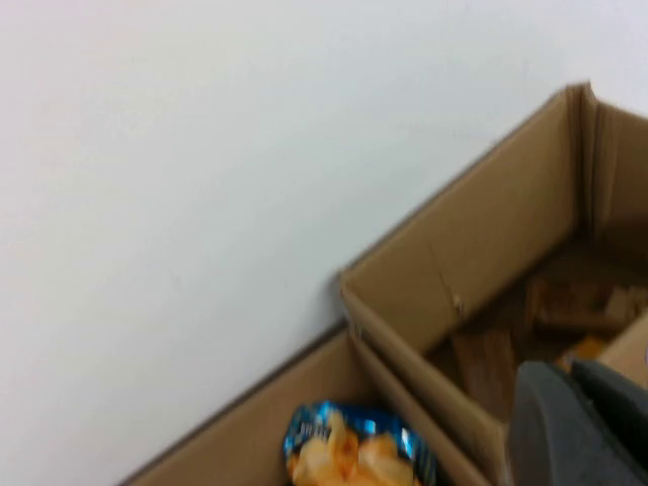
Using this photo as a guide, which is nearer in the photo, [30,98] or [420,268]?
[30,98]

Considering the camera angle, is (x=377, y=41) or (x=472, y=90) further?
(x=472, y=90)

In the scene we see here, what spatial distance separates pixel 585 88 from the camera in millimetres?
521

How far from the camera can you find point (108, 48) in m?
0.307

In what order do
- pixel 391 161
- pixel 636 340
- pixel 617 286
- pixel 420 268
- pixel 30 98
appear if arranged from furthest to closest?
pixel 617 286 → pixel 420 268 → pixel 391 161 → pixel 636 340 → pixel 30 98

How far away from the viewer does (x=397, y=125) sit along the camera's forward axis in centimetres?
43.8

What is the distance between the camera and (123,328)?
389mm

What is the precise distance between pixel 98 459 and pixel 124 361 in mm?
85

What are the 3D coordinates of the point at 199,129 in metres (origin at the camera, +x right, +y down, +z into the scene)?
(-0.069, -0.070, 0.354)

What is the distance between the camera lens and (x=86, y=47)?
0.988 feet

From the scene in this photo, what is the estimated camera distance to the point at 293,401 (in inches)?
19.36

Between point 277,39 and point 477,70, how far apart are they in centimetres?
17.5

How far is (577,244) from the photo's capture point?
0.633 m

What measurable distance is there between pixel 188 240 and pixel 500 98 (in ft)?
0.892

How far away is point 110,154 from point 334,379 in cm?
26.3

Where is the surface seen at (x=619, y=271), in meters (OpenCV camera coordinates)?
(0.291, 0.020, 0.600)

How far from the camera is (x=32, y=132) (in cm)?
30.7

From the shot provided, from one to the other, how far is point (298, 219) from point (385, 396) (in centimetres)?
17.3

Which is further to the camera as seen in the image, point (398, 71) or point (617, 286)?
point (617, 286)

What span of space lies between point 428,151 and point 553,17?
0.142 meters

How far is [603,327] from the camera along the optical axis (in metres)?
0.548

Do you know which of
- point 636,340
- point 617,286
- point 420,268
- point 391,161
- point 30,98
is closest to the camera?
point 30,98

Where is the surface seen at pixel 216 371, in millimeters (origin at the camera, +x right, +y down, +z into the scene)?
(-78, 90, 458)
